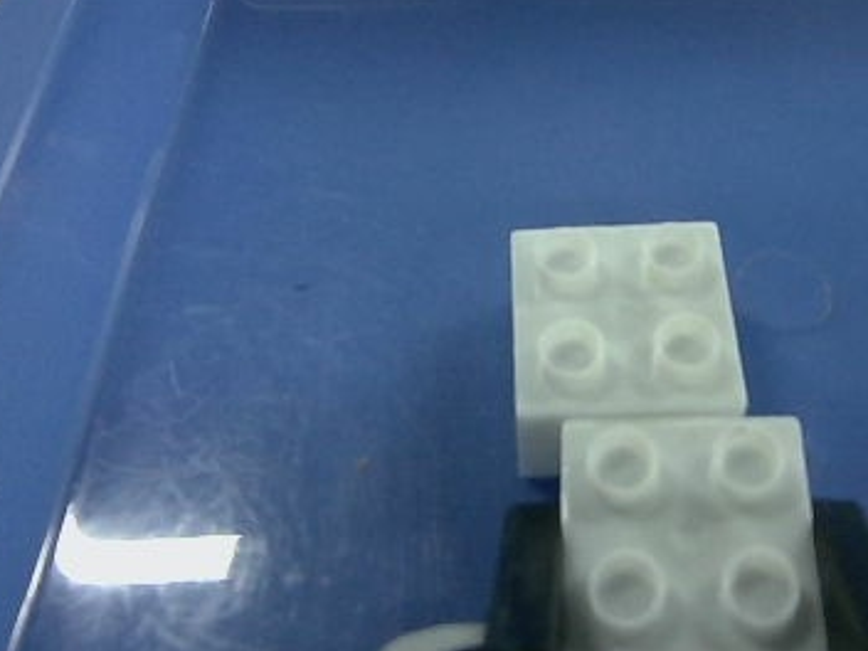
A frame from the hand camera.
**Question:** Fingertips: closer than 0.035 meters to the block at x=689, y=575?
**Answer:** Yes.

